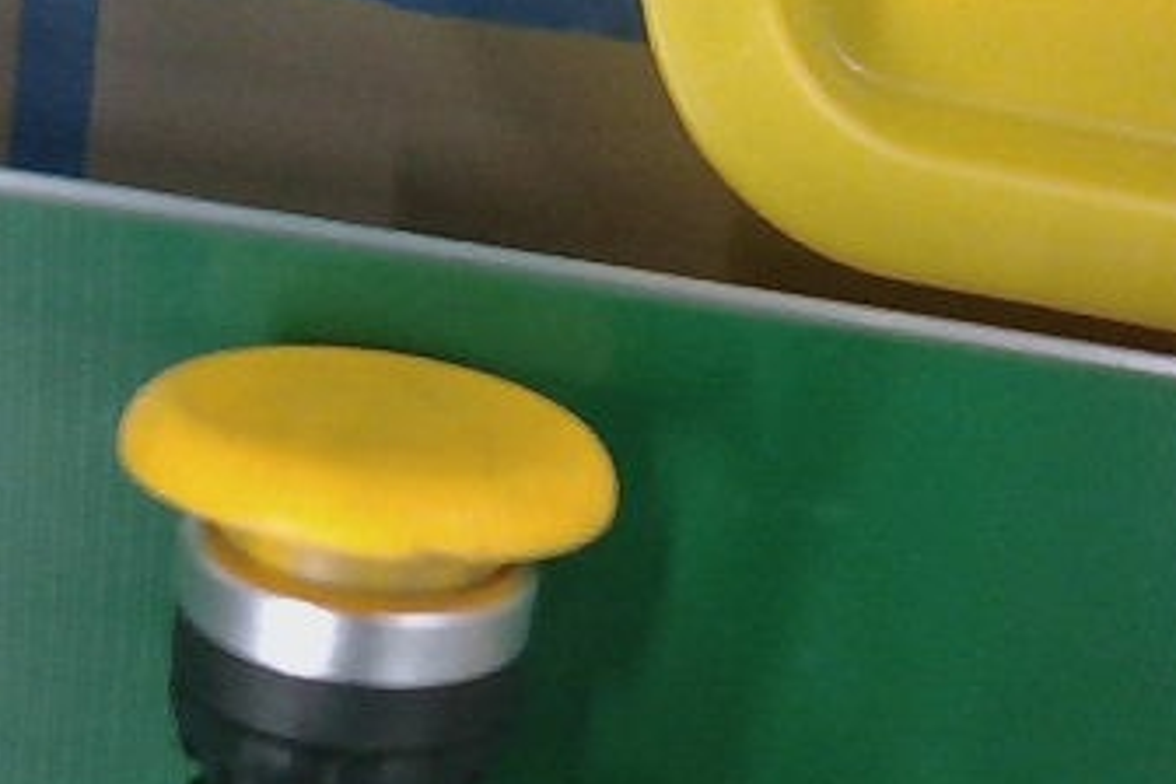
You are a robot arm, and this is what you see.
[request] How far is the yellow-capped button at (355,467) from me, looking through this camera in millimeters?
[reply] 127 mm
